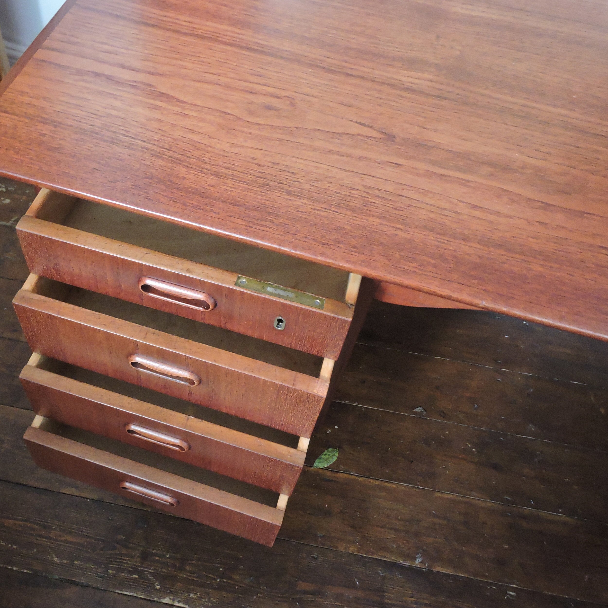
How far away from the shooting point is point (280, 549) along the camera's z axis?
1.15 metres

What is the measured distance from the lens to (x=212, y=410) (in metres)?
0.98

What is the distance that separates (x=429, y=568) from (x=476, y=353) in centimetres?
53

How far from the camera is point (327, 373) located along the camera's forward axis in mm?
763

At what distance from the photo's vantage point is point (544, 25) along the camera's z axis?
91 centimetres

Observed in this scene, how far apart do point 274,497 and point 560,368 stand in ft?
2.77

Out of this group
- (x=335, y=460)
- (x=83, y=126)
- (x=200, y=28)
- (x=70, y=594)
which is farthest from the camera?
(x=335, y=460)

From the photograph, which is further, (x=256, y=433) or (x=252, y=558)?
(x=252, y=558)

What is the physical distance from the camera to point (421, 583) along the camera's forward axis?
115 centimetres

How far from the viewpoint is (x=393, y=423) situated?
1324mm

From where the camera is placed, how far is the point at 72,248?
0.72 metres

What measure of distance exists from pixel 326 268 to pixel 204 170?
241mm

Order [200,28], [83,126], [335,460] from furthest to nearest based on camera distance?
[335,460] → [200,28] → [83,126]

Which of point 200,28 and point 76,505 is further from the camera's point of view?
point 76,505

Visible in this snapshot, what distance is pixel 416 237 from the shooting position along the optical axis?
2.14 ft

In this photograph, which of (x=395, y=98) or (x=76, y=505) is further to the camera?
(x=76, y=505)

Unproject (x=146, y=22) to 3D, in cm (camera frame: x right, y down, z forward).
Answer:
(-22, -40, 82)

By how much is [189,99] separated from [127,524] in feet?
2.74

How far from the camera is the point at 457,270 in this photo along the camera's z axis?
63 centimetres

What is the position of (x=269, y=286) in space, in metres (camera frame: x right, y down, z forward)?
(-0.04, -0.02, 0.70)

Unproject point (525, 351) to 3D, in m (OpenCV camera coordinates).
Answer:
(0.57, 0.12, 1.47)

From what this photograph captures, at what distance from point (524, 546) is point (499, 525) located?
63 millimetres

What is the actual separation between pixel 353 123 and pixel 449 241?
0.22 metres
